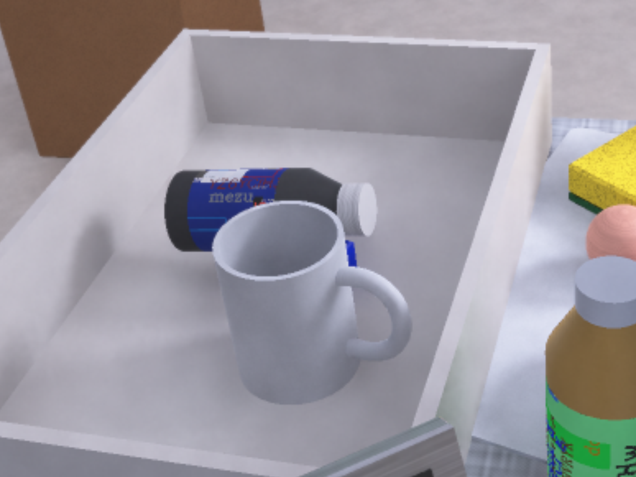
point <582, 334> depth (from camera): 47.0 centimeters
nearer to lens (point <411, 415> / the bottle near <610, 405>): the bottle near <610, 405>
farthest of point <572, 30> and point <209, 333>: point <572, 30>
